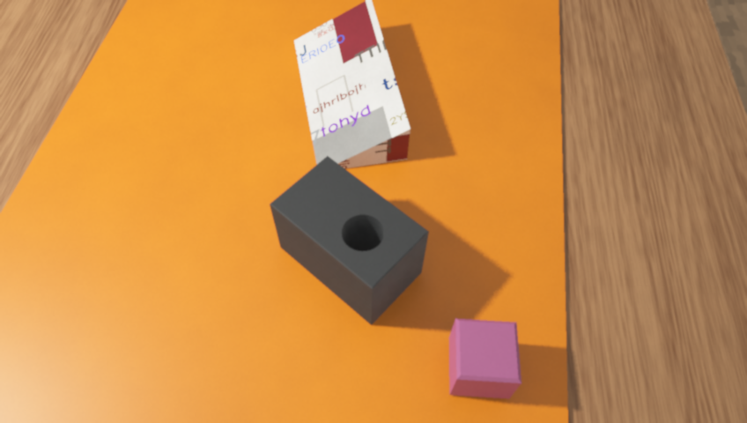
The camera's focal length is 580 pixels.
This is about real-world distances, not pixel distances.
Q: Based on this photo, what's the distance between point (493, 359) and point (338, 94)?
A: approximately 0.172 meters
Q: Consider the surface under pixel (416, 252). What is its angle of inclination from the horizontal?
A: approximately 90°
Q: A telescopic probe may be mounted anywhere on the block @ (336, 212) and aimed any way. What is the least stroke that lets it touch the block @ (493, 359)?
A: approximately 0.030 meters
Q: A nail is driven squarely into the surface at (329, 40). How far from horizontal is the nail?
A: approximately 63°
